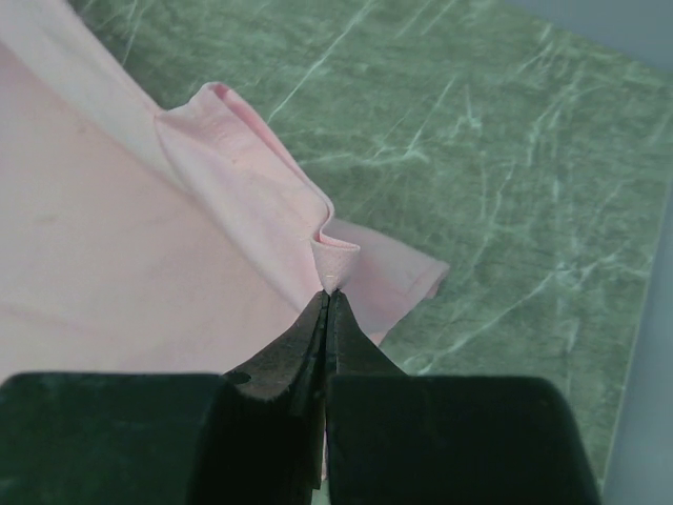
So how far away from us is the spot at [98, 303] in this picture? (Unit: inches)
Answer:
13.0 in.
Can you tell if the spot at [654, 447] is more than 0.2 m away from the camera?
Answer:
Yes.
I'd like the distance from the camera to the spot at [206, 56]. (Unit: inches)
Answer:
14.9 in.
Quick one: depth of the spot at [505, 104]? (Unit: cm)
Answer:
40.3 cm.
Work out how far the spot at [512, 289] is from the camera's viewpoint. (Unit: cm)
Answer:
37.2 cm.
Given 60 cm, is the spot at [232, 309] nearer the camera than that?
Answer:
Yes.
